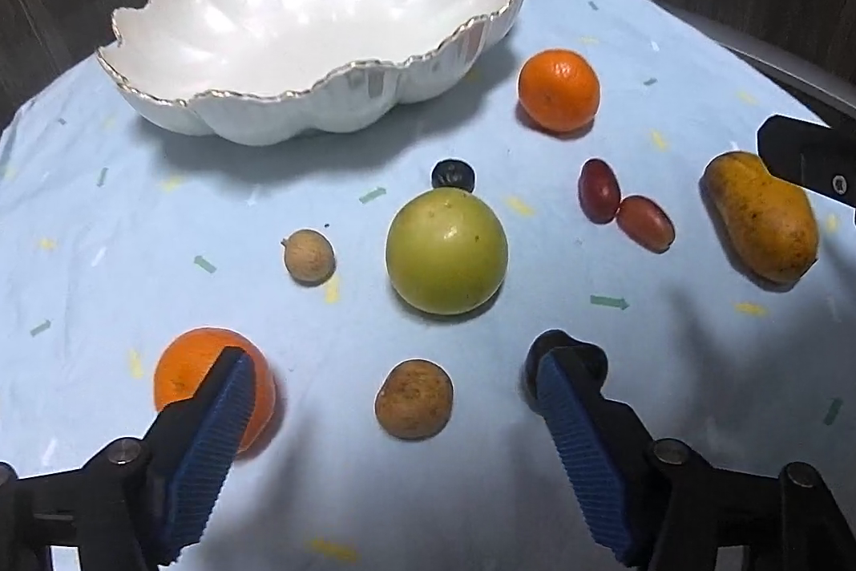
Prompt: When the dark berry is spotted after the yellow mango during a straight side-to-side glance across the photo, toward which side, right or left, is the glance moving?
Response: left

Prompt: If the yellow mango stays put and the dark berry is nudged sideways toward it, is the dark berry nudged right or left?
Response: right

